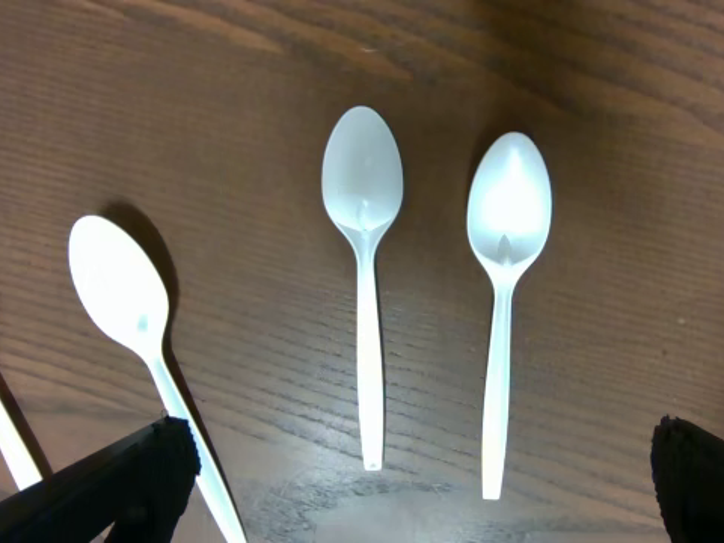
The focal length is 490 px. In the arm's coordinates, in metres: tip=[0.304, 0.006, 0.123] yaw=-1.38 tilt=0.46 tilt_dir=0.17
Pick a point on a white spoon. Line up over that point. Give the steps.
White spoon: at (361, 159)
Spot straight below the gripper: (411, 344)
Offset right in the picture ≈ -0.023 m
Offset up in the picture ≈ 0.086 m
Picture right, in the arm's axes = (cos(yaw), sin(yaw)) = (cos(-1.38), sin(-1.38)) = (0.190, -0.982)
Picture up, in the arm's axes = (-sin(yaw), cos(yaw)) = (0.982, 0.190)
Move = offset right × picture right + offset up × picture up = -0.023 × (0.190, -0.982) + 0.086 × (0.982, 0.190) = (0.080, 0.039) m
New position = tip + move = (0.304, 0.006) + (0.080, 0.039) = (0.384, 0.045) m
Length of the move = √(0.080² + 0.039²) = 0.089 m
Lined up to begin with (within 0.02 m)? 0.089 ≥ 0.02, so no
